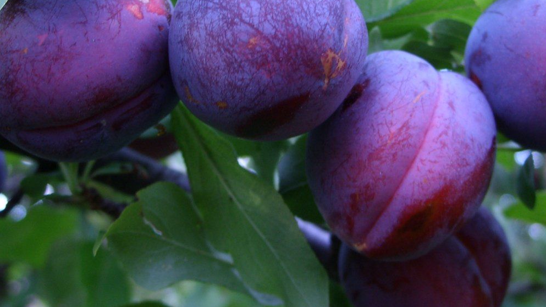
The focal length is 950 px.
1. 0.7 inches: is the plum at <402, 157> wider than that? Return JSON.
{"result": true}
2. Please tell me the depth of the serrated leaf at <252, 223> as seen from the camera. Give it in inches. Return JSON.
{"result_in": 8.5}
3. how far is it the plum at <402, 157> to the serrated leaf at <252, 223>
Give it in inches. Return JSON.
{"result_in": 1.7}
